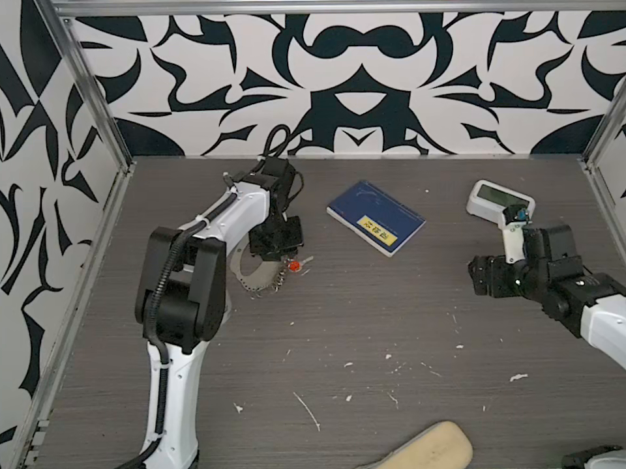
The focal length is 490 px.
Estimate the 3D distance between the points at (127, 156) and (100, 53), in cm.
29.4
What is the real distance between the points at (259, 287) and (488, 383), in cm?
46.8
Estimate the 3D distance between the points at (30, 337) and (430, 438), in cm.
73.5
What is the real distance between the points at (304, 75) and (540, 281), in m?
0.680
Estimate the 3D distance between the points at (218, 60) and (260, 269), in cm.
45.6
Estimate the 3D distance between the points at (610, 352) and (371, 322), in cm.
46.3
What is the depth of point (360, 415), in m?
0.854
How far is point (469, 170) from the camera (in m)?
1.226
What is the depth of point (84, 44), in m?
1.018
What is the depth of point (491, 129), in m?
1.223
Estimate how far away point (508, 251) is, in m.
0.787
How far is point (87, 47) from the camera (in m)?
1.019
